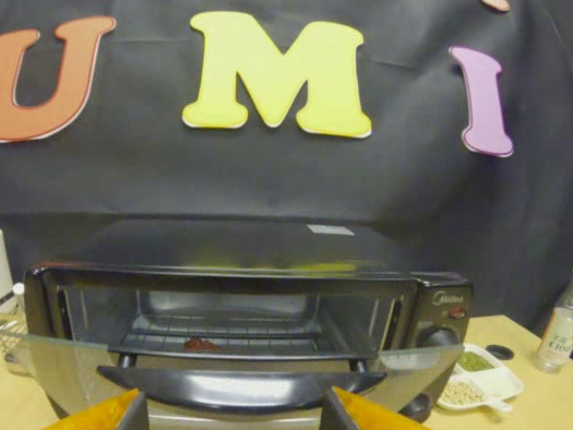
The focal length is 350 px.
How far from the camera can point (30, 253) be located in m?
0.53

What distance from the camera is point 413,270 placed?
0.868ft

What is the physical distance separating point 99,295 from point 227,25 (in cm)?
60.3

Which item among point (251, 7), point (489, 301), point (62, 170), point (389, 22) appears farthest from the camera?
point (489, 301)

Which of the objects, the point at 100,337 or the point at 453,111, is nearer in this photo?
the point at 100,337

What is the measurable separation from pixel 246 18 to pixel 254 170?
37.0cm

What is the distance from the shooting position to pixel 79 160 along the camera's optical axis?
0.55 meters

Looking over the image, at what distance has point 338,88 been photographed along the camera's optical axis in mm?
637

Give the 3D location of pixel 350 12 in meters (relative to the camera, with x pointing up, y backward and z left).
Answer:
(0.517, -0.637, -0.158)

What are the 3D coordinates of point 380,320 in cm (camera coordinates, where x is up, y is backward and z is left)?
(-9.8, -27.4, -8.1)

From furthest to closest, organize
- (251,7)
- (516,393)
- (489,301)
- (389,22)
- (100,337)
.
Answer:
(489,301) > (389,22) > (251,7) > (516,393) > (100,337)

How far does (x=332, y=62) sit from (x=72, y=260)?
0.62 m

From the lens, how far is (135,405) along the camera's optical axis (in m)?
0.11

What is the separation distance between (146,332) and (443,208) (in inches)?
24.42

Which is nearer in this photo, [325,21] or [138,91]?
[138,91]

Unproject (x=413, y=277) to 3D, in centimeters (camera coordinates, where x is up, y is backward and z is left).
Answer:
(-5.0, -24.3, -9.4)

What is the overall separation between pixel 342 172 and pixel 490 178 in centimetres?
37.6

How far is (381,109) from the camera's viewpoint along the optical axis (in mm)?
654

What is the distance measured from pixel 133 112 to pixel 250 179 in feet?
0.83

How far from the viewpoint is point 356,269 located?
25.5 cm

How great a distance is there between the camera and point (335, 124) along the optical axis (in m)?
0.64

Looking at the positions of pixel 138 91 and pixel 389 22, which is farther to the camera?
pixel 389 22

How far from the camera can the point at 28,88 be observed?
505mm
